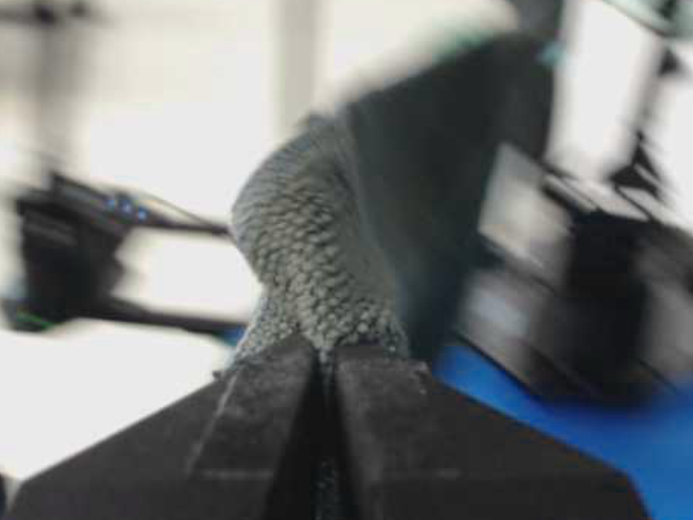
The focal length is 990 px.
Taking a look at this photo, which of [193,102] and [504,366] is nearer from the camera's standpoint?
[504,366]

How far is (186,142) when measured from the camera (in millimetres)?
1256

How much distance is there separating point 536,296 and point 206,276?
0.342 metres

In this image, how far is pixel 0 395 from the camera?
0.868 metres

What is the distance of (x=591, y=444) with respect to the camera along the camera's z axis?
2.621 feet

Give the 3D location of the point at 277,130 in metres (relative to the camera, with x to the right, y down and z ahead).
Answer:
(-0.089, -0.166, 1.280)

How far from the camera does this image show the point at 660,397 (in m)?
0.839

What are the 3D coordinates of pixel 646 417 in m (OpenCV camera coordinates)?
(0.251, 0.131, 0.828)

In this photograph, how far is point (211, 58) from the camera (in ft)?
4.784

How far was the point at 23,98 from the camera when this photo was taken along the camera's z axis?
53.28 inches

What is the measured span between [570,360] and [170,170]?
0.583 metres

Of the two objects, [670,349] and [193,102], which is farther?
[193,102]

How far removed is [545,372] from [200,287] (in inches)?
14.15

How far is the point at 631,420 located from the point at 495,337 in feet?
0.428

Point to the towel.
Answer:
(312, 253)

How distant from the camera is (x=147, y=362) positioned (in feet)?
2.974

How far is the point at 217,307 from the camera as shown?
96.3 cm
